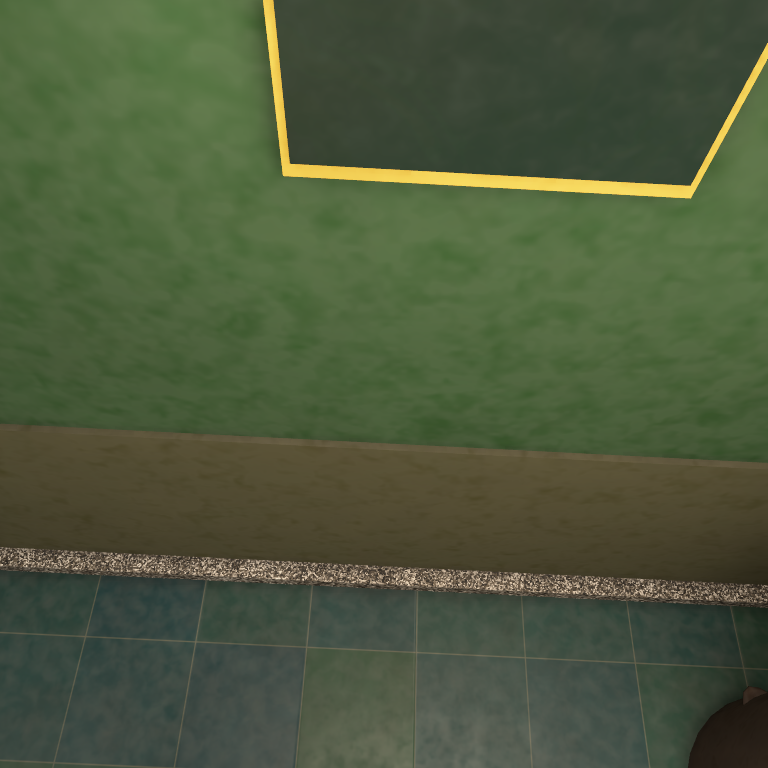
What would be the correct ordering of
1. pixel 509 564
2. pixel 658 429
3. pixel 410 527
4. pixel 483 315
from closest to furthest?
pixel 483 315
pixel 658 429
pixel 410 527
pixel 509 564

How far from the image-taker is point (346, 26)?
2.108 feet

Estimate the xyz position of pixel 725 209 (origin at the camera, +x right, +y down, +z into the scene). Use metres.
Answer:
(0.418, -0.214, 0.858)

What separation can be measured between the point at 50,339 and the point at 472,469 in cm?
85.4

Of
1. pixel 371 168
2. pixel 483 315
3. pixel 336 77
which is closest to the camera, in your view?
pixel 336 77

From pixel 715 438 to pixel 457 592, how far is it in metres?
1.023

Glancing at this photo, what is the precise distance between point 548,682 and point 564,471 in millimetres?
854

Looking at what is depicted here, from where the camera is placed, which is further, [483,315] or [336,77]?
[483,315]

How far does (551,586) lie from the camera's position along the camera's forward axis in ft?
6.904

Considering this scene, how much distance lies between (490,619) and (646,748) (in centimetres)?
53.0

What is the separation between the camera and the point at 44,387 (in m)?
1.299

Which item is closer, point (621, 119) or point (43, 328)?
point (621, 119)

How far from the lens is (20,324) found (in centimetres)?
112.8

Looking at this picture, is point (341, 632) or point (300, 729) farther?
point (341, 632)

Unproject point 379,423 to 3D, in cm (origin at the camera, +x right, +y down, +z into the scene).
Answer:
(-0.9, 7.7, 136.9)

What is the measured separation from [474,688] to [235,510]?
0.868m

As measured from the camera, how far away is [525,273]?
3.194 ft

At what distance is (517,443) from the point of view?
1419 millimetres

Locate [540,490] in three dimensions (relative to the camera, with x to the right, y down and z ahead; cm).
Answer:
(35.3, 24.0, 158.1)

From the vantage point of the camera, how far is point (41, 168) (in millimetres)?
845

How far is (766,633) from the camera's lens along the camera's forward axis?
2.104 metres

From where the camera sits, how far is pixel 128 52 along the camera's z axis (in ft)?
2.326

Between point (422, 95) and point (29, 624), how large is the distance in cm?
198.1
